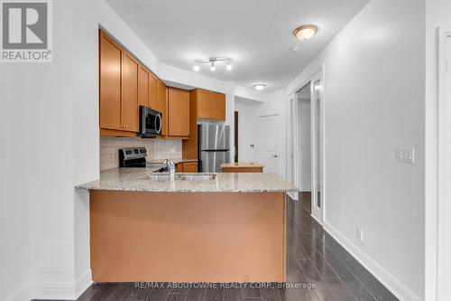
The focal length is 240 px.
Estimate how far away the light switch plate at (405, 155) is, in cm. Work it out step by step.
Opposite edges: (395, 155), (415, 155)
Real size ≈ 15.0 cm
Size in pixels = 415 - 395 = 20 px
Distance = focal length × real size / size in pixels = 240 × 15.0 / 20 = 180.0 cm
